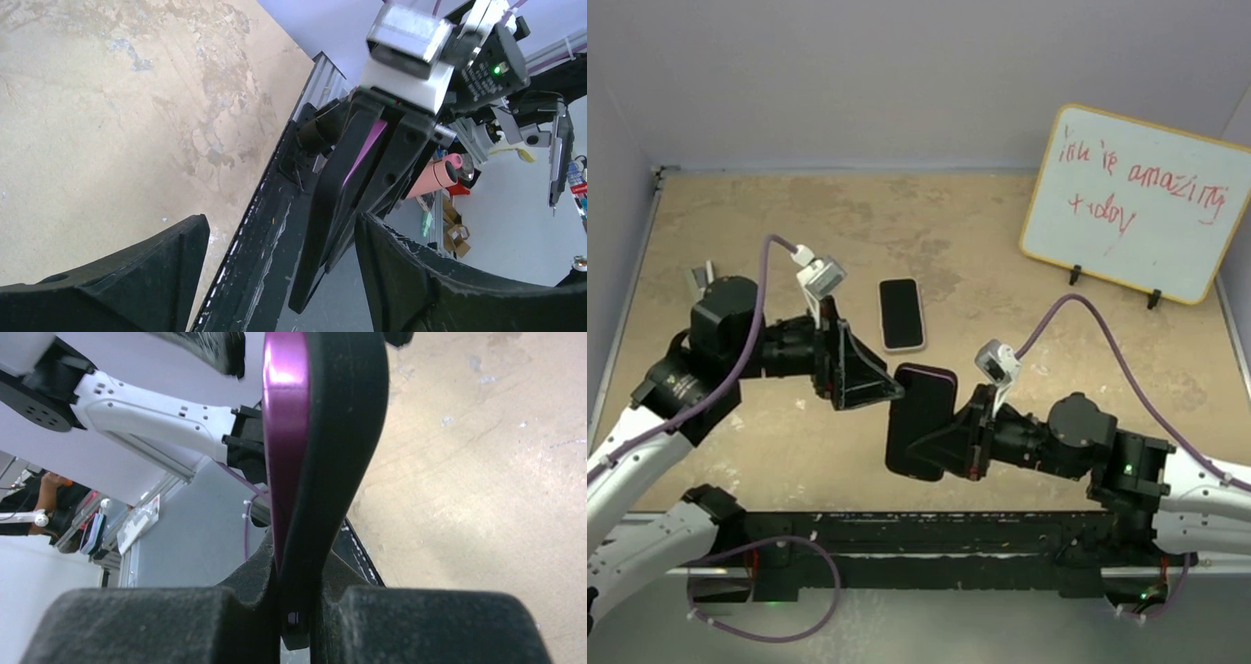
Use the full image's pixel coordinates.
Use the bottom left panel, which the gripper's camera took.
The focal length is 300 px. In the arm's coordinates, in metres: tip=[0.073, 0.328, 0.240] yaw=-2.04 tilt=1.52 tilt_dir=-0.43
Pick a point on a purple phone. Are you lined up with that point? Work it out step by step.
Purple phone: pixel (284, 415)
Going straight down, the gripper lands at: (435, 622)
Offset right in the picture ≈ 0.059 m, after correcting for the viewing angle (in raw pixels, the point is left of the landing spot)
Offset up in the picture ≈ -0.033 m, after correcting for the viewing angle (in raw pixels, the point is above the landing spot)
Picture right, in the arm's axes = (cos(yaw), sin(yaw)) = (cos(-2.04), sin(-2.04)) = (-0.452, -0.892)
Picture up, in the arm's axes = (-sin(yaw), cos(yaw)) = (0.892, -0.452)
Move = offset right × picture right + offset up × picture up = 0.059 × (-0.452, -0.892) + (-0.033) × (0.892, -0.452) = (-0.056, -0.038) m
Target = tip + move = (0.073, 0.328) + (-0.056, -0.038) = (0.017, 0.290) m
Distance to move = √((-0.056)² + (-0.038)²) = 0.068 m
Lined up (within 0.02 m)? 0.068 ≥ 0.02, so no
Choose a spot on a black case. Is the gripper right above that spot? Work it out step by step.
Black case: pixel (342, 436)
Going straight down, the gripper lands at: (435, 622)
Offset right in the picture ≈ 0.065 m, after correcting for the viewing angle (in raw pixels, the point is left of the landing spot)
Offset up in the picture ≈ -0.036 m, after correcting for the viewing angle (in raw pixels, the point is above the landing spot)
Picture right, in the arm's axes = (cos(yaw), sin(yaw)) = (cos(-2.04), sin(-2.04)) = (-0.452, -0.892)
Picture up, in the arm's axes = (-sin(yaw), cos(yaw)) = (0.892, -0.452)
Move = offset right × picture right + offset up × picture up = 0.065 × (-0.452, -0.892) + (-0.036) × (0.892, -0.452) = (-0.061, -0.042) m
Target = tip + move = (0.073, 0.328) + (-0.061, -0.042) = (0.012, 0.286) m
Distance to move = √((-0.061)² + (-0.042)²) = 0.074 m
Lined up (within 0.02 m)? 0.074 ≥ 0.02, so no
